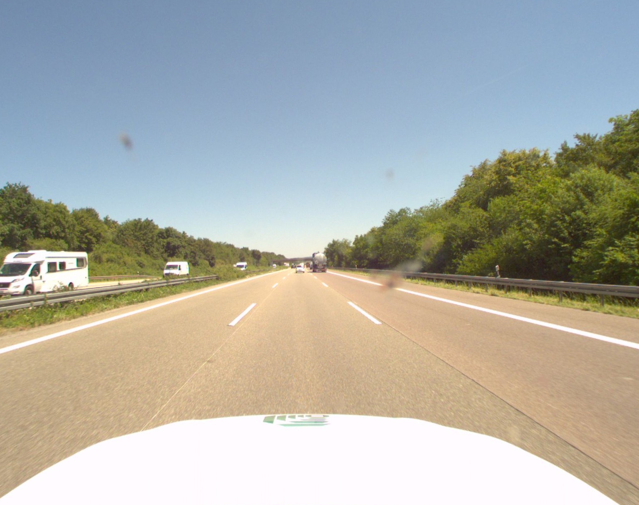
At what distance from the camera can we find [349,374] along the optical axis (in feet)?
18.2

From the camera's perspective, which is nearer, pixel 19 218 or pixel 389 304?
pixel 389 304

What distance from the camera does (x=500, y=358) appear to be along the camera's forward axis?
6.47 m

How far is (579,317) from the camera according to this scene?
11.3m

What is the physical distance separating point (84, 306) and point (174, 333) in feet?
19.5

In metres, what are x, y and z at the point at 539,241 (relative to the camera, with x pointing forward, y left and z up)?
(24.74, -12.68, 0.62)

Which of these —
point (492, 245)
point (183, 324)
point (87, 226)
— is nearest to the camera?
point (183, 324)

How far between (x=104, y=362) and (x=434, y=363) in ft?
17.1

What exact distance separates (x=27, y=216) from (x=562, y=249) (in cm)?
6016

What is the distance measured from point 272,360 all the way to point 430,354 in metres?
2.60

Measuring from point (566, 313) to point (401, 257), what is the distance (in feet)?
164

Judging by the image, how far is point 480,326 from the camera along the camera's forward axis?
979cm

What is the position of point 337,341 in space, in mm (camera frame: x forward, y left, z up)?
(7953, -306, -1715)

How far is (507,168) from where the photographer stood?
4627 centimetres

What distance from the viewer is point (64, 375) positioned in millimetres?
5470

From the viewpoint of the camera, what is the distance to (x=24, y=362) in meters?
6.33

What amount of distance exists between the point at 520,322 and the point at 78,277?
27.7 meters

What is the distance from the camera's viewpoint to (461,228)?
38.2 m

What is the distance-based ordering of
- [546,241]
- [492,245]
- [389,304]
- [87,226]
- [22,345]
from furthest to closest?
[87,226], [492,245], [546,241], [389,304], [22,345]

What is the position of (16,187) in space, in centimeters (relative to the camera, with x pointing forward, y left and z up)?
(5473, 4305, 901)

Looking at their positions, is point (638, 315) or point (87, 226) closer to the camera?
point (638, 315)

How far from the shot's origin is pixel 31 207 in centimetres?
5407

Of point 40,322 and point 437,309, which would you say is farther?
point 437,309
